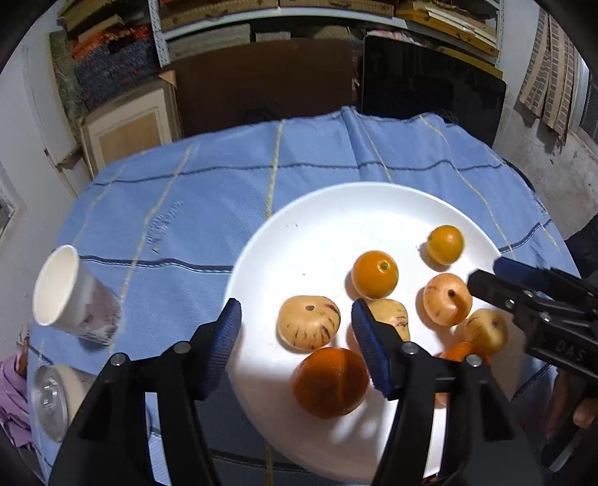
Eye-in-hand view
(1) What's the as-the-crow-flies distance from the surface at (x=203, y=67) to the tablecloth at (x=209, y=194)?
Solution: 92.6 cm
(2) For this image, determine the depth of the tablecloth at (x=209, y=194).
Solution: 27.0 cm
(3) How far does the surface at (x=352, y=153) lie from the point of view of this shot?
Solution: 31.5 cm
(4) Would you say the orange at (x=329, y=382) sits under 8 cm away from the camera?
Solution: no
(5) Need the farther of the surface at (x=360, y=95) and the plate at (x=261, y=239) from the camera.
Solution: the surface at (x=360, y=95)
